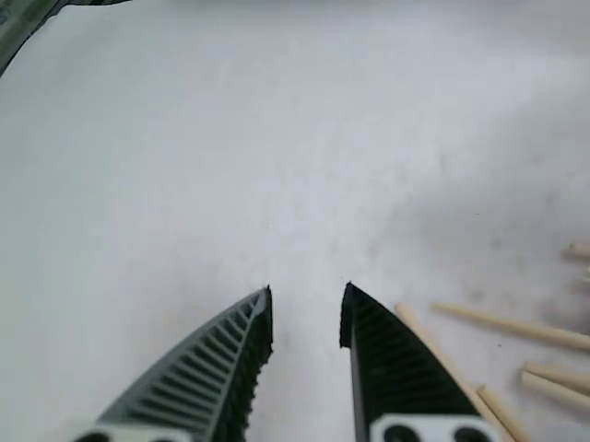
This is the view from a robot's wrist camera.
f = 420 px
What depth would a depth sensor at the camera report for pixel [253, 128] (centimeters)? 29.9
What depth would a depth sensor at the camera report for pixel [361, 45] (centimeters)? 31.3
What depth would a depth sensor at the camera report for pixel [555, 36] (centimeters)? 26.2
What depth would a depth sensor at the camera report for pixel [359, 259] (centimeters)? 22.0
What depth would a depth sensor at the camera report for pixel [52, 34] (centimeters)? 49.6
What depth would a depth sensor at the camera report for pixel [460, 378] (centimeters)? 17.8
